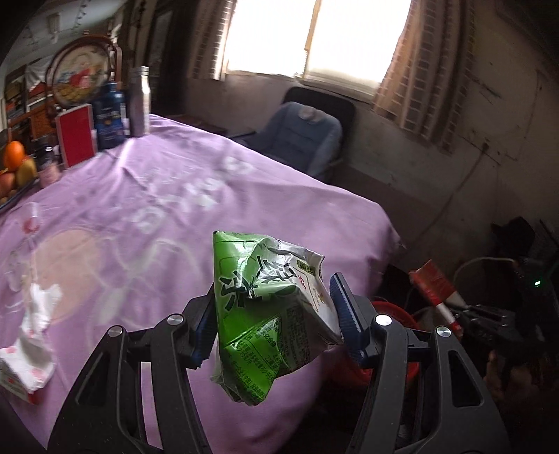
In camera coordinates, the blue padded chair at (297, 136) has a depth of 39.6 in.
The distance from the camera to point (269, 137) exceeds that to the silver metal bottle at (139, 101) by 25.5 in.
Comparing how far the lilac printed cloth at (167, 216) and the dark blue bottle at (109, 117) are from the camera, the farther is the dark blue bottle.
